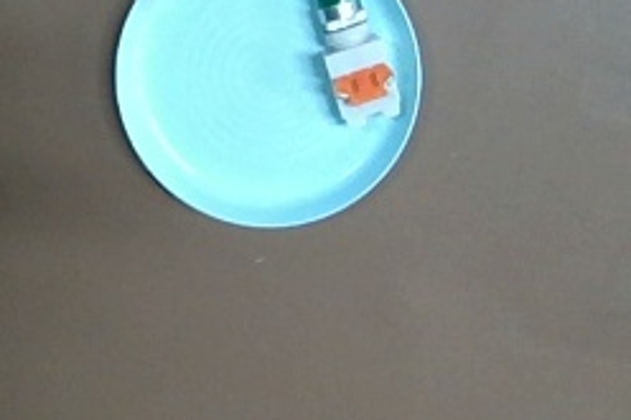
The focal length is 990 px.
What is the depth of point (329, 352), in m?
0.64
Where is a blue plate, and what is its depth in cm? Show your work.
Location: (232, 126)
Opposite edges: (118, 76), (421, 76)
Apparent span = 421 - 118 = 303 px
Real span ≈ 18.4 cm
Distance = focal length * real span / apparent span = 990 * 18.4 / 303 = 60.1 cm
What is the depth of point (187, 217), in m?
0.63
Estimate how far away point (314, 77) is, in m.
0.61
